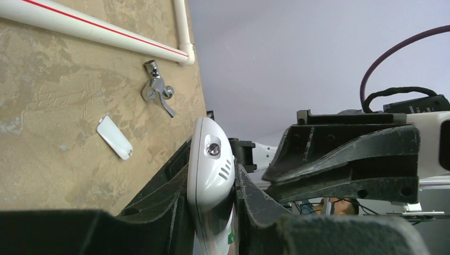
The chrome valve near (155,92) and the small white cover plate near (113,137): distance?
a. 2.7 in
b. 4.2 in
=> b
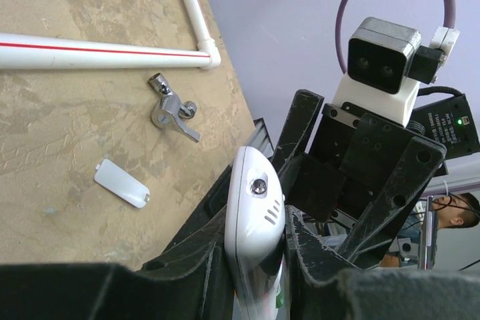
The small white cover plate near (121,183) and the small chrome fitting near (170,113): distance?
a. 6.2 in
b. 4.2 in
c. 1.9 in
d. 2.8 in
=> b
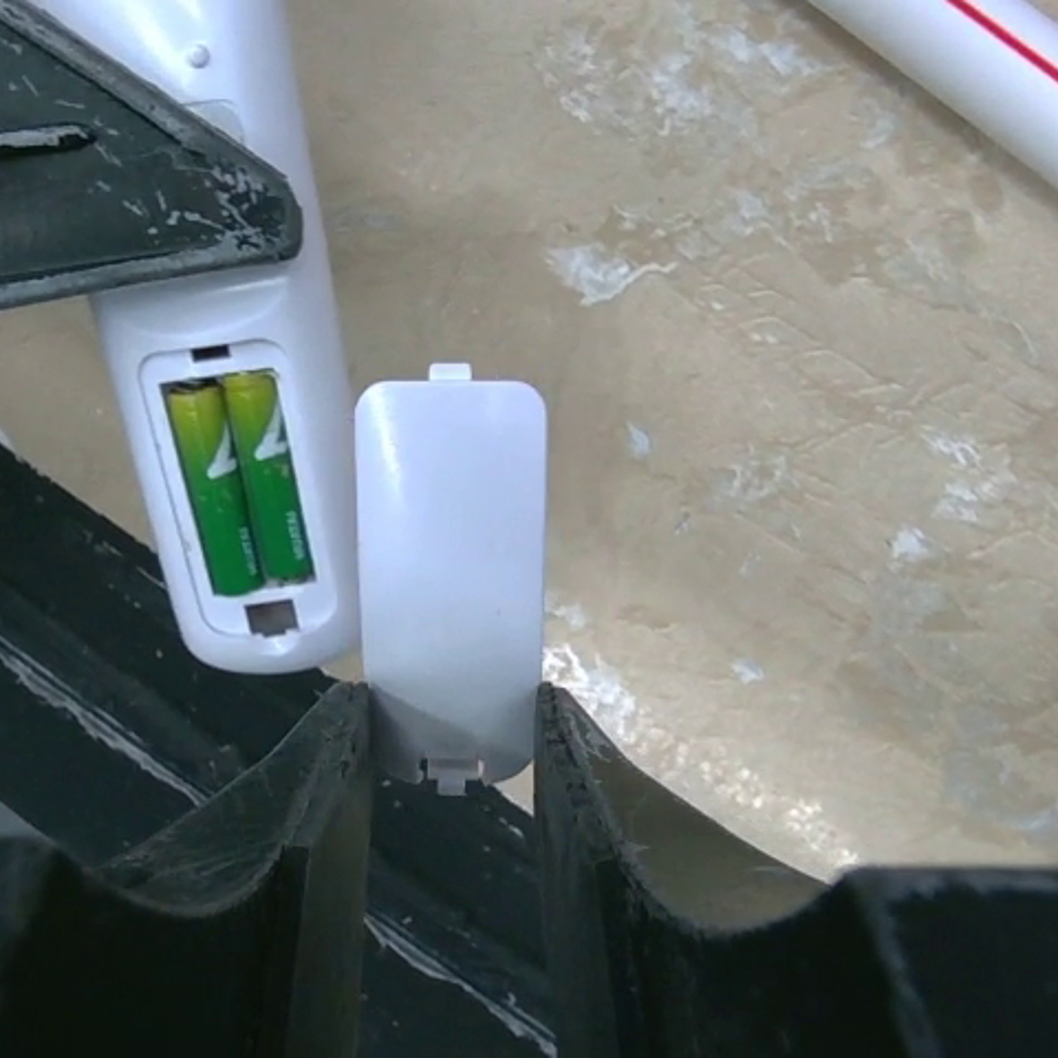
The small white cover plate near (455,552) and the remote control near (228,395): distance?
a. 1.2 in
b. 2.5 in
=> b
